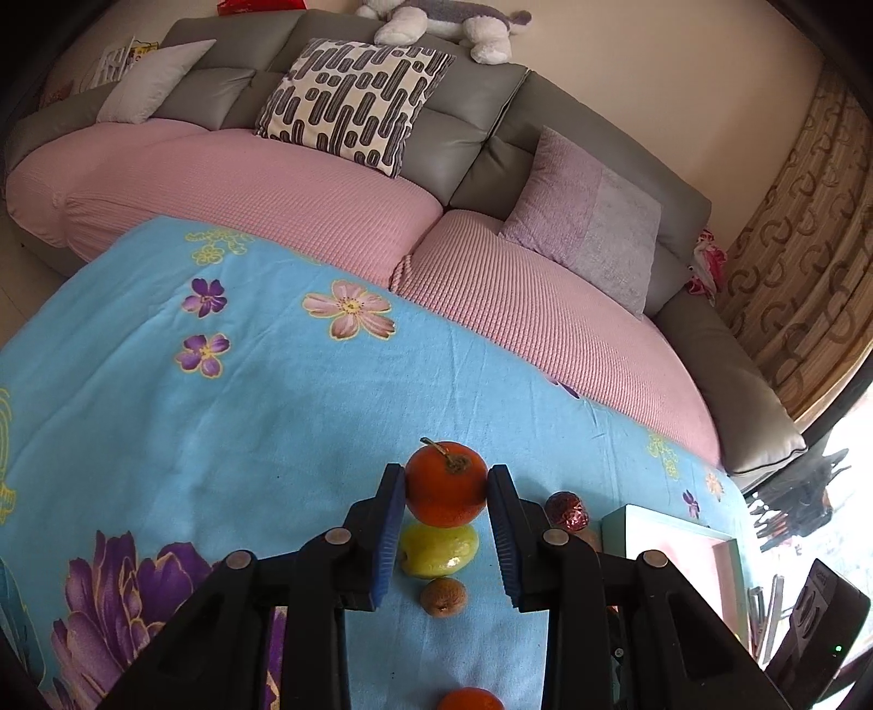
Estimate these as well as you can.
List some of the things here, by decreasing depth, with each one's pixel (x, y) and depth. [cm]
- purple gray pillow: [572, 210], 62.4 cm
- brown round nut: [591, 534], 25.4 cm
- red foil-wrapped candy: [564, 510], 22.9 cm
- yellow-green fruit: [425, 551], 16.7 cm
- brown round nut: [446, 597], 15.9 cm

